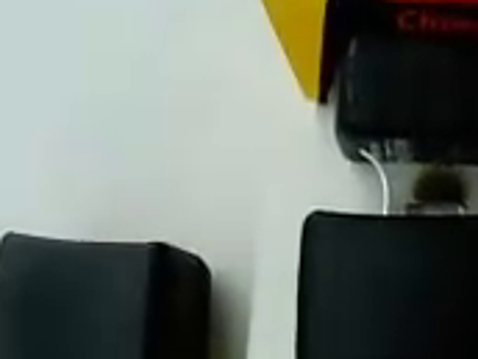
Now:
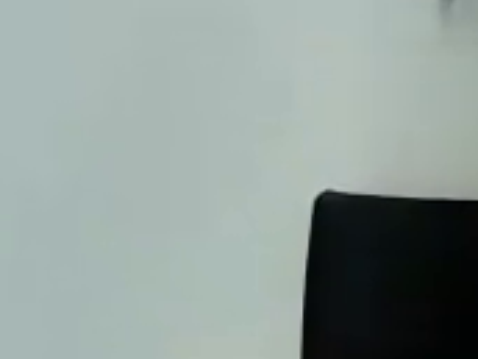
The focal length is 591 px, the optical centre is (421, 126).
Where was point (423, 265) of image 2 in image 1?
[52, 300]
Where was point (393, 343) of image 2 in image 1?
moved
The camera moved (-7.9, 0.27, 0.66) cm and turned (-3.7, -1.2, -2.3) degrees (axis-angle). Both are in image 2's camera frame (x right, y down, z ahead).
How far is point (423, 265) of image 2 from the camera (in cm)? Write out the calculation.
In image 1: (52, 300)
Lens distortion: too large to triangulate
Depth ≈ 10.2 cm
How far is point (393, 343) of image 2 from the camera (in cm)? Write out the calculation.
In image 1: it moved, so can't triangulate
Depth ≈ 9.7 cm
